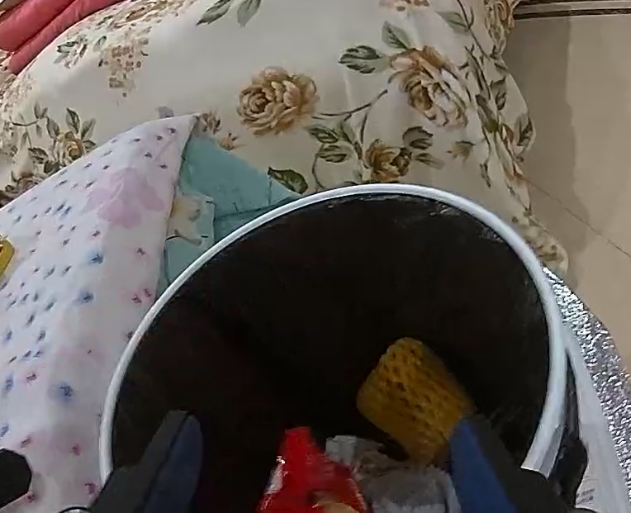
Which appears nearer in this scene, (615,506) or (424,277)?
(424,277)

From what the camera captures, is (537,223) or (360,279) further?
(537,223)

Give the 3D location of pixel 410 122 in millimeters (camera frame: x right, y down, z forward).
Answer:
(138, -196, 718)

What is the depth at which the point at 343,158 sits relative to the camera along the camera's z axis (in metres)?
0.82

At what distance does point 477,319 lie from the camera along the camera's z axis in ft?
0.83

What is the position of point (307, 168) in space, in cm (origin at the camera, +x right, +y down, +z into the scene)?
(-1.3, -15.0, 85.6)

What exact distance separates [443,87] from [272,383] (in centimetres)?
51.9

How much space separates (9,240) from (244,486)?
11.29 inches

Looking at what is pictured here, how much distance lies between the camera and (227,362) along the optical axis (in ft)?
0.92

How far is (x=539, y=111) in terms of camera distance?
99.5 cm

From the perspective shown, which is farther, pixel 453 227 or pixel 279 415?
pixel 279 415

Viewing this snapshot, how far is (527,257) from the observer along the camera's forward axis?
181 millimetres

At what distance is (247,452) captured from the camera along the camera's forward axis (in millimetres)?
281

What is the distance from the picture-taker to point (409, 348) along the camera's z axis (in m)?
0.30

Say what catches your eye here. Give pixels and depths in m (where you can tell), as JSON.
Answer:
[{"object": "yellow foam net", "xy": [415, 397]}, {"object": "red snack wrapper", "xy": [312, 509], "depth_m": 0.219}, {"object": "white bin", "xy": [547, 319], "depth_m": 0.160}]

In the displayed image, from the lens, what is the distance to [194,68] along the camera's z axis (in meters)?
0.84

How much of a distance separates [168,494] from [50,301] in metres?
0.22

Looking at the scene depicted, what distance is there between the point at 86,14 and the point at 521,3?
1.29m
